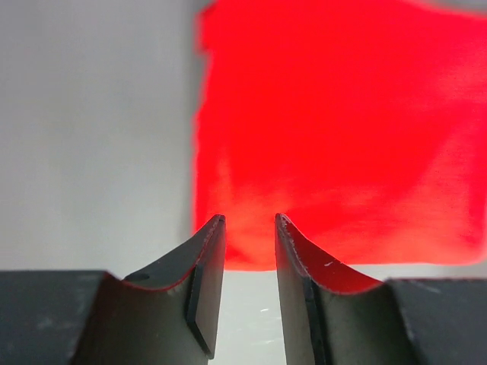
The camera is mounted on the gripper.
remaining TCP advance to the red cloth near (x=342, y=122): 8.1 cm.
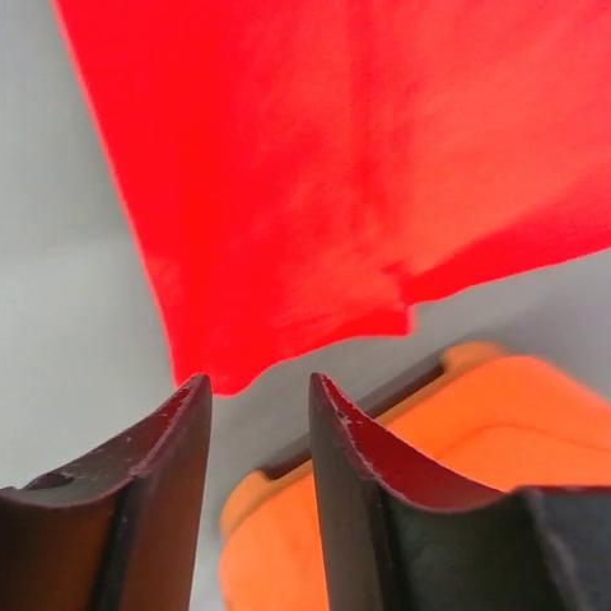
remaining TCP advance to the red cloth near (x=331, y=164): 10.2 cm.
